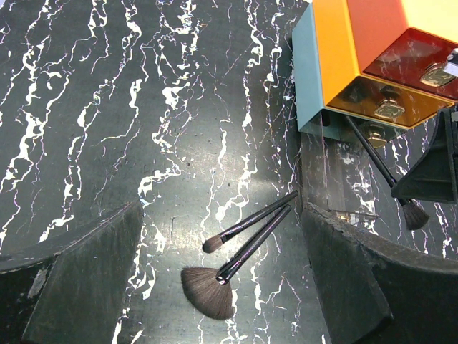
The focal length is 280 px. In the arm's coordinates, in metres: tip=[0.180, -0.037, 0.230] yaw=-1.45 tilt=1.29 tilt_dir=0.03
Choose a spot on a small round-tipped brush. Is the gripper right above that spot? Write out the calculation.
Small round-tipped brush: pixel (250, 218)
Going straight down, the gripper lands at: (168, 256)
Gap right in the picture ≈ 0.107 m
Gap up in the picture ≈ 0.054 m
Picture right, in the arm's axes = (cos(yaw), sin(yaw)) = (cos(-1.45), sin(-1.45)) = (0.121, -0.993)
Picture up, in the arm's axes = (-sin(yaw), cos(yaw)) = (0.993, 0.121)
Move = gap right · picture right + gap up · picture up = 0.107 · (0.121, -0.993) + 0.054 · (0.993, 0.121) = (0.067, -0.100) m
Target = tip + move = (0.180, -0.037) + (0.067, -0.100) = (0.247, -0.137) m
Distance to move = √(0.067² + (-0.100)²) = 0.120 m
Lined up (within 0.02 m)? 0.120 ≥ 0.02, so no
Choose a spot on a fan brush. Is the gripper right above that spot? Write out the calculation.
Fan brush: pixel (236, 266)
Going straight down, the gripper lands at: (168, 256)
Gap right in the picture ≈ 0.084 m
Gap up in the picture ≈ -0.010 m
Picture right, in the arm's axes = (cos(yaw), sin(yaw)) = (cos(-1.45), sin(-1.45)) = (0.121, -0.993)
Picture up, in the arm's axes = (-sin(yaw), cos(yaw)) = (0.993, 0.121)
Move = gap right · picture right + gap up · picture up = 0.084 · (0.121, -0.993) + (-0.010) · (0.993, 0.121) = (0.000, -0.085) m
Target = tip + move = (0.180, -0.037) + (0.000, -0.085) = (0.180, -0.122) m
Distance to move = √(0.000² + (-0.085)²) = 0.085 m
Lined up (within 0.02 m)? 0.085 ≥ 0.02, so no
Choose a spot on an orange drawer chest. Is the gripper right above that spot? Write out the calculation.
Orange drawer chest: pixel (372, 57)
Going straight down, the gripper lands at: (168, 256)
Gap right in the picture ≈ 0.202 m
Gap up in the picture ≈ 0.216 m
Picture right, in the arm's axes = (cos(yaw), sin(yaw)) = (cos(-1.45), sin(-1.45)) = (0.121, -0.993)
Picture up, in the arm's axes = (-sin(yaw), cos(yaw)) = (0.993, 0.121)
Move = gap right · picture right + gap up · picture up = 0.202 · (0.121, -0.993) + 0.216 · (0.993, 0.121) = (0.239, -0.174) m
Target = tip + move = (0.180, -0.037) + (0.239, -0.174) = (0.419, -0.211) m
Distance to move = √(0.239² + (-0.174)²) = 0.296 m
Lined up (within 0.02 m)? 0.296 ≥ 0.02, so no
